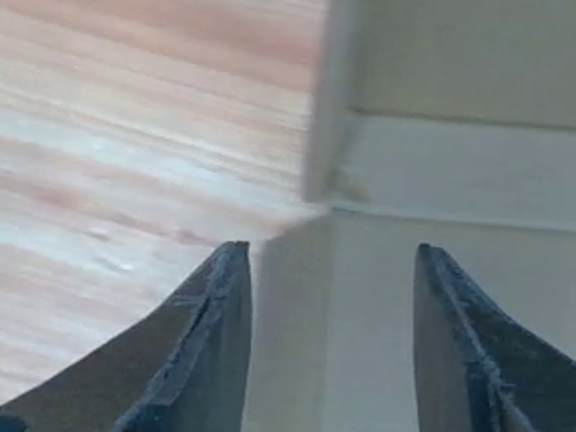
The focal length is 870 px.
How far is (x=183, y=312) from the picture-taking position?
0.359ft

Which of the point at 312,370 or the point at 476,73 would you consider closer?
the point at 476,73

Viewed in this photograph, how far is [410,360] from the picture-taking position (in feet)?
0.797

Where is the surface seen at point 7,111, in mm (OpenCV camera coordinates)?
(-79, -30, 249)

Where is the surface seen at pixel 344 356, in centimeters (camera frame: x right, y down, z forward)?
(1.6, 3.9, 24.3)

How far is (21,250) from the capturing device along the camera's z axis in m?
0.244

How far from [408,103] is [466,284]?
0.419ft

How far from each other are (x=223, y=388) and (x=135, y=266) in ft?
0.470

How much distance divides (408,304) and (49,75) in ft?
0.397

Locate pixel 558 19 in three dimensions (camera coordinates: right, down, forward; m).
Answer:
(0.061, -0.044, 0.190)

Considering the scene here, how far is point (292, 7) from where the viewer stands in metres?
0.254

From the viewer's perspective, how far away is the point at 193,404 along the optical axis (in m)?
0.086

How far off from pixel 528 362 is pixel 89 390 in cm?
4.6

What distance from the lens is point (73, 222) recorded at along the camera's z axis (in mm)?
246

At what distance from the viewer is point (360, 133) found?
25.0 cm

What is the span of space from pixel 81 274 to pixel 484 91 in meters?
0.121

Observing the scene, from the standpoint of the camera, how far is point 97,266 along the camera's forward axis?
24.4cm

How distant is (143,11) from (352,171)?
77 mm

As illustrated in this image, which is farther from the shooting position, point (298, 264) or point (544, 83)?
point (298, 264)

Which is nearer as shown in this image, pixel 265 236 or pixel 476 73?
pixel 476 73

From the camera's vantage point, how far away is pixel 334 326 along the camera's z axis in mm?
244
